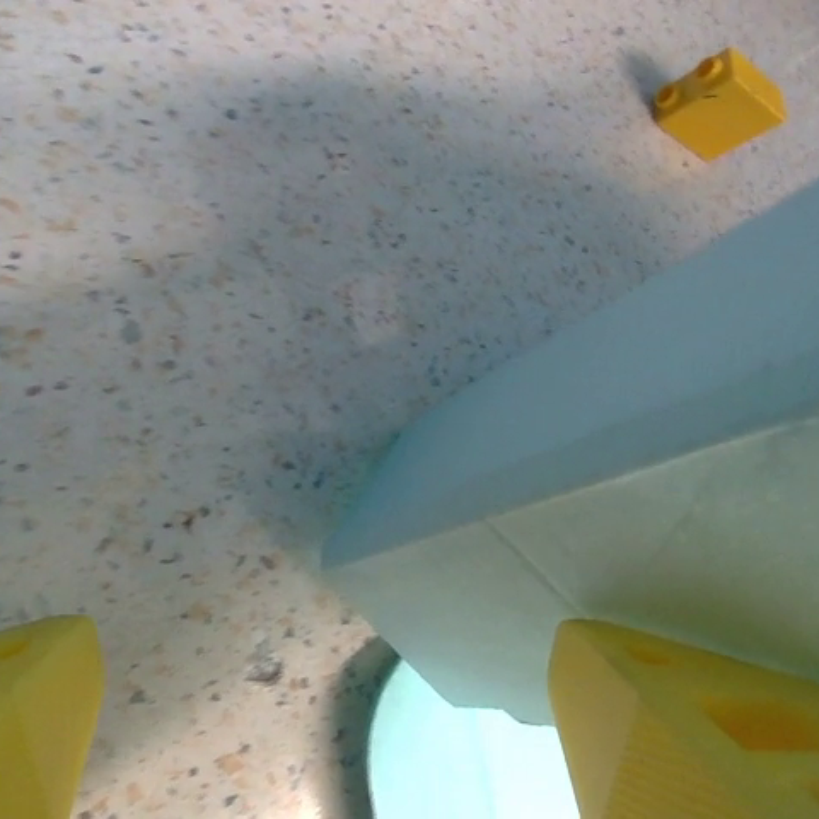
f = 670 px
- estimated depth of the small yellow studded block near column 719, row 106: 0.258 meters
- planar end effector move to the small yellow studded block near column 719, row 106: 0.153 meters right, 0.061 meters up
